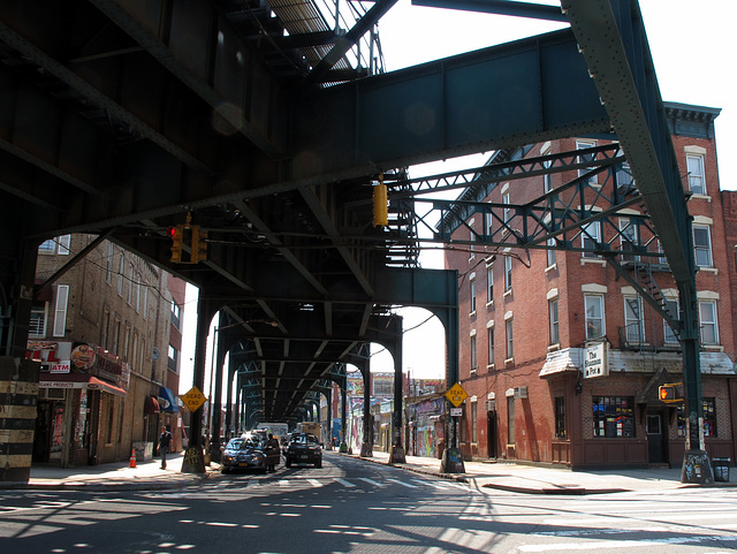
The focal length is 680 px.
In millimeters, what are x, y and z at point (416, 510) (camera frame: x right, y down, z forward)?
(939, 4591, 13398)

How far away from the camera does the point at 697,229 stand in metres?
31.0

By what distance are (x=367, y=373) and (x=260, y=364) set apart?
12.1m

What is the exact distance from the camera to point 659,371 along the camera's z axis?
91.7 feet

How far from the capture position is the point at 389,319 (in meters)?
38.5

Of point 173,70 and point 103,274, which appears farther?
point 103,274

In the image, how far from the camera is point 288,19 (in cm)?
1225

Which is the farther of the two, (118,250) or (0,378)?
(118,250)

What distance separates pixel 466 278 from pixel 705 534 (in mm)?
35144

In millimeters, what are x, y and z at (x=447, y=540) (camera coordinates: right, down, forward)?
(1088, 3636, 9406)

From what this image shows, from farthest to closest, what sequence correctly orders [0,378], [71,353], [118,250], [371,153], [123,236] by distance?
[118,250] > [71,353] > [123,236] > [0,378] > [371,153]

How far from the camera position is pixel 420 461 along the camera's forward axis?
4228 cm

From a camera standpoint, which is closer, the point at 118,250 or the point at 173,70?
the point at 173,70

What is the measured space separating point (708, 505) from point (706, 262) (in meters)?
19.6

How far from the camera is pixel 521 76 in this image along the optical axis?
12.8 metres

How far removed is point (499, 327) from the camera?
38.0 meters

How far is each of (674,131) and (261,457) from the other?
2381cm

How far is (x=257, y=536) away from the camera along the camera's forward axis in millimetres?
9695

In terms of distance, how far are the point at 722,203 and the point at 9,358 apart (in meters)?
29.7

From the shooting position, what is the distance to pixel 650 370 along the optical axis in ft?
92.6

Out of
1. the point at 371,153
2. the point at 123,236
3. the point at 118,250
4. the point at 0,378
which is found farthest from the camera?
the point at 118,250

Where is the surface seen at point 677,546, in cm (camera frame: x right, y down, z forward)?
(394, 344, 870)

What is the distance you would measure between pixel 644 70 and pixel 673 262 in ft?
28.7
